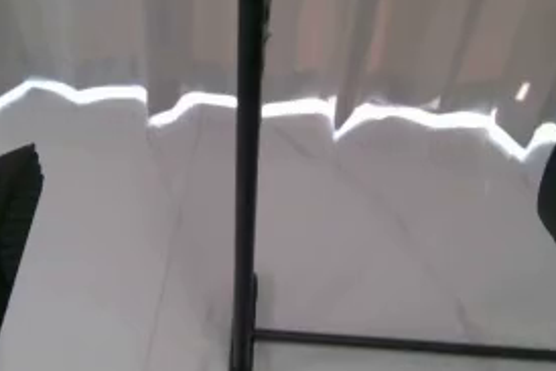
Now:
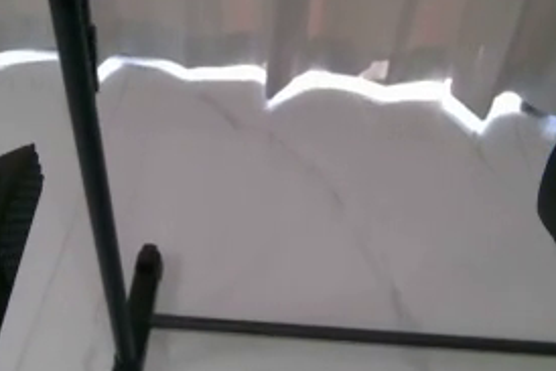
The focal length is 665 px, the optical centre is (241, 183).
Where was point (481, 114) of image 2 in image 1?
[523, 142]
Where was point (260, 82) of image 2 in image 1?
[327, 114]
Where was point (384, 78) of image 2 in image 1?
[436, 107]
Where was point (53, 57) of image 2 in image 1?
[133, 94]
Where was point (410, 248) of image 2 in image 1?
[472, 269]
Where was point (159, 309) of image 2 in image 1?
[258, 323]
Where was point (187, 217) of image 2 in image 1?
[273, 241]
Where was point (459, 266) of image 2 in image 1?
[516, 285]
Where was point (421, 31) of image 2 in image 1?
[472, 69]
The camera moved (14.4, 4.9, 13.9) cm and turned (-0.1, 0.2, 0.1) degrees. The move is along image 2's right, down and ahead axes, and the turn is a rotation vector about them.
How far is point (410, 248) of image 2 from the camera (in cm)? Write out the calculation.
Same point in image 1: (472, 269)
Lens distortion: small
Corrected for the turn = (472, 269) rotated by (0.1, -0.2, -0.1) degrees = (469, 267)
Disparity in x = 469 - 410 = 59 px
Pixels from centre = 469 - 241 = 228 px
Depth = (focal length * move right - pixels from centre * move ahead) / disparity = (665 * 14.4 - 228 * 13.9) / 59 = (9576 - 3169.2) / 59 = 6406.8 / 59 = 108.6 cm
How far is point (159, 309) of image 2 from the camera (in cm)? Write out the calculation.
Same point in image 1: (258, 323)
Lens distortion: small
Corrected for the turn = (258, 323) rotated by (0.1, -0.2, -0.1) degrees = (256, 322)
Disparity in x = 256 - 159 = 97 px
Pixels from centre = 256 - 241 = 15 px
Depth = (focal length * move right - pixels from centre * move ahead) / disparity = (665 * 14.4 - 15 * 13.9) / 97 = (9576 - 208.5) / 97 = 9367.5 / 97 = 96.6 cm
